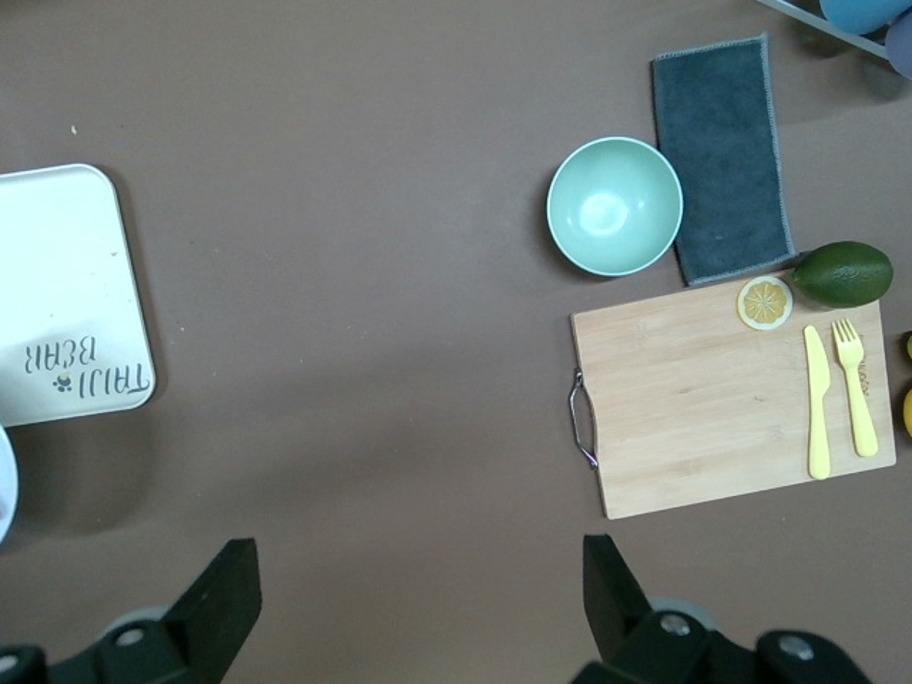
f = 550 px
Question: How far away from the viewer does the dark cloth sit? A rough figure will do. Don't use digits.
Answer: Twenty-three inches

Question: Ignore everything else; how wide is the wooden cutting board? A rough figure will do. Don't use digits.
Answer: Thirteen inches

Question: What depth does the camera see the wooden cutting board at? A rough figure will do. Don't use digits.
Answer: Twenty-four inches

